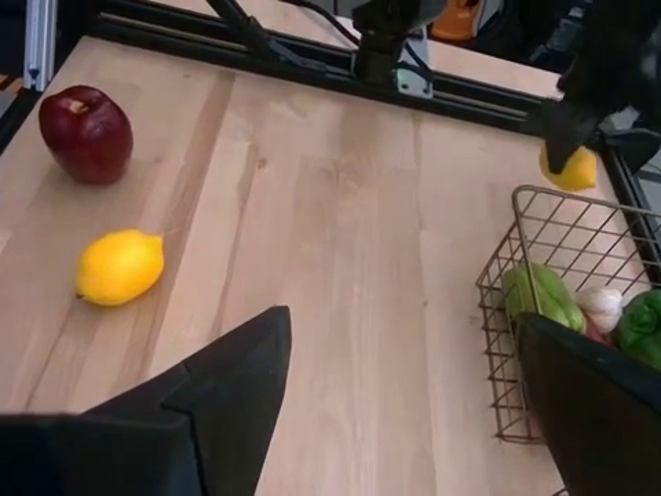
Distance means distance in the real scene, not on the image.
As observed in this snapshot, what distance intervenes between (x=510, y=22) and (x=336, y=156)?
2.00 meters

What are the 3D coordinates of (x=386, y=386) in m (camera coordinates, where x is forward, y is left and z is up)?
(0.384, -0.049, -0.120)

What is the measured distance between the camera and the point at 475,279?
467 mm

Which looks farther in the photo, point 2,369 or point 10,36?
point 10,36

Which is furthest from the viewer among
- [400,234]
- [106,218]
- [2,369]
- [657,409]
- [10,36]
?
[10,36]

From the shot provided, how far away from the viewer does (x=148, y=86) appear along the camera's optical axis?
0.53 meters

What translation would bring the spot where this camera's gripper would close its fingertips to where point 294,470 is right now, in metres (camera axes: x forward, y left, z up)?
(0.229, 0.046, -0.148)

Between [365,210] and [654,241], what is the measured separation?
36.4 cm

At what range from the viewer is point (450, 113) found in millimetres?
611

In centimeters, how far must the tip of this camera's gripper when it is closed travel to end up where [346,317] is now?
31.0

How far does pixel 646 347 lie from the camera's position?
1.348 ft

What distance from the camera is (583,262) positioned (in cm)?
51.1

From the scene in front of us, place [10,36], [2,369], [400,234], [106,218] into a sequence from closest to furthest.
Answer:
[2,369], [106,218], [400,234], [10,36]

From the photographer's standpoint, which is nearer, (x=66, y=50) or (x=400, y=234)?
(x=400, y=234)

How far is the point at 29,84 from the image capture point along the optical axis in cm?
50.0

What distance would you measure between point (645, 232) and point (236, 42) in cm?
58.1

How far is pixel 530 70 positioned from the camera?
723 millimetres

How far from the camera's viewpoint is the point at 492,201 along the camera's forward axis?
538 mm

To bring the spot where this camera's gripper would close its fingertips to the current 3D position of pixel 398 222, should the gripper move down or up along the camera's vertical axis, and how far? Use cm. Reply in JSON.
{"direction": "up", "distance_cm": 4.7}

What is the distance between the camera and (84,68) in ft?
1.74

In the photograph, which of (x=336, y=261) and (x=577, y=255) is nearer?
(x=336, y=261)

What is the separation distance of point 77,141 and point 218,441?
395 mm

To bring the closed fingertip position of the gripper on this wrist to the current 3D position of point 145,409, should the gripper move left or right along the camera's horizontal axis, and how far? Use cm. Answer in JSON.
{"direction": "left", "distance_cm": 4.4}

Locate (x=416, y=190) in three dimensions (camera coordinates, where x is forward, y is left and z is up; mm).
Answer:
(524, -103, 68)

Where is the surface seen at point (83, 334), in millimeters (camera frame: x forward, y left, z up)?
(366, 194, -68)

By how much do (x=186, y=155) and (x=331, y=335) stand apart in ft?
0.82

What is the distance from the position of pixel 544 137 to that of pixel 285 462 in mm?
356
